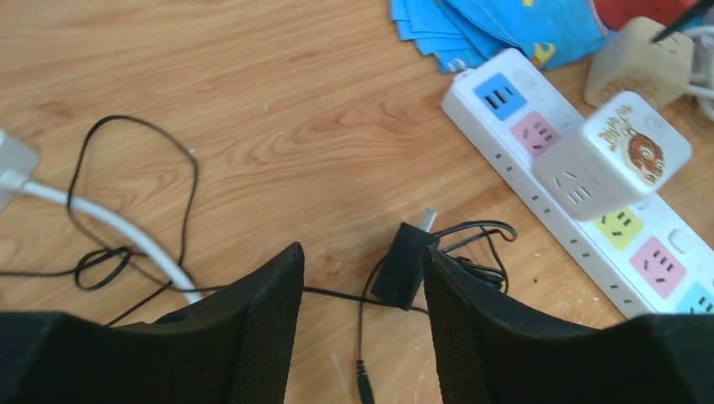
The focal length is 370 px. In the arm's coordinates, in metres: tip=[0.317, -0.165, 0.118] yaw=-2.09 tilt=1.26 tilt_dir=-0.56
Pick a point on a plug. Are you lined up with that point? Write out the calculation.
Plug: at (18, 156)
Spot straight below the gripper: (342, 291)
Offset right in the image: about -0.213 m
Offset up in the image: about 0.072 m
Image right, in the arm's axes = (cos(yaw), sin(yaw)) = (cos(-2.09), sin(-2.09)) = (-0.496, -0.868)
Image up, in the arm's axes = (-sin(yaw), cos(yaw)) = (0.868, -0.496)
Move = offset right * image right + offset up * image up = -0.213 * (-0.496, -0.868) + 0.072 * (0.868, -0.496) = (0.168, 0.149) m
New position = tip + move = (0.317, -0.165) + (0.168, 0.149) = (0.485, -0.016) m
Length of the move = sqrt(0.168^2 + 0.149^2) = 0.225 m
Lined up (within 0.02 m)? 0.225 >= 0.02, so no
